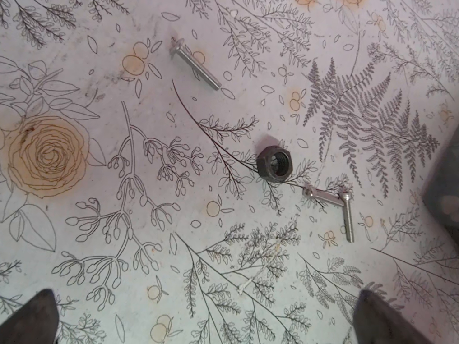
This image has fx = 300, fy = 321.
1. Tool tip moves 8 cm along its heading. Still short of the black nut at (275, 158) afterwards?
yep
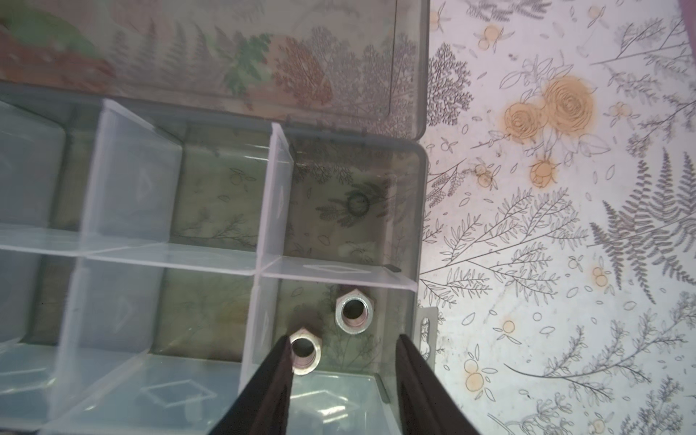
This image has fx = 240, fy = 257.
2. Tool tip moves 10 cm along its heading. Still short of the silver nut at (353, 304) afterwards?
nope
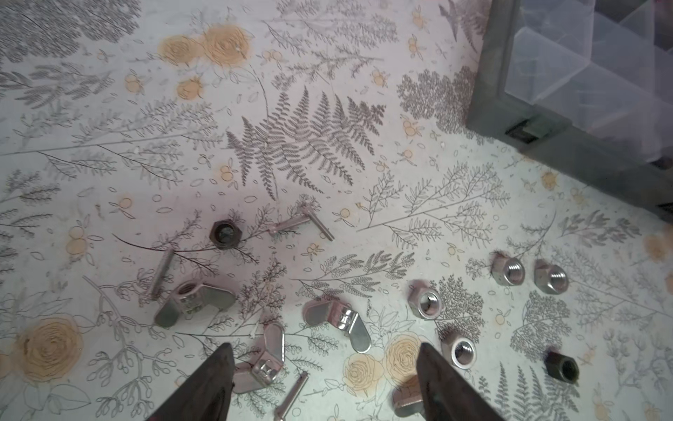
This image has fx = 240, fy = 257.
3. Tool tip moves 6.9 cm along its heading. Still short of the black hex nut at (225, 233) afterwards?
yep
